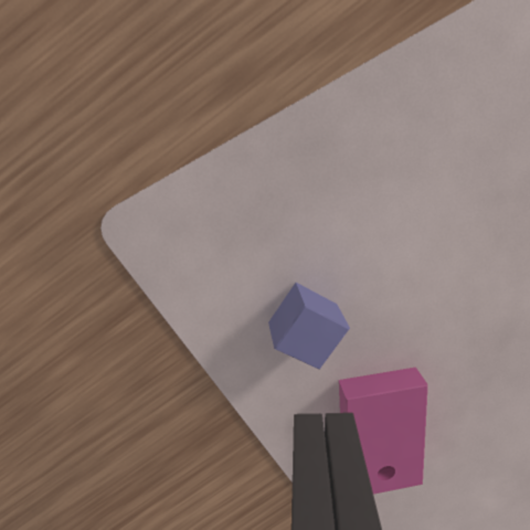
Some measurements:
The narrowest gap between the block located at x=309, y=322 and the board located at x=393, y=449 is 0.03 m.
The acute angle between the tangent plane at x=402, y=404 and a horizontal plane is 0 degrees.
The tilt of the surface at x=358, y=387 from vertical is 0 degrees.
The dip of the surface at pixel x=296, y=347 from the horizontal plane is 0 degrees.
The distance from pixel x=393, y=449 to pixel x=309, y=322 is 0.09 m.
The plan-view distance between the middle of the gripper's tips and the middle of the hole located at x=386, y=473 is 0.10 m.
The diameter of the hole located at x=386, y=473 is 0.01 m.
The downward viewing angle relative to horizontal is 67 degrees.
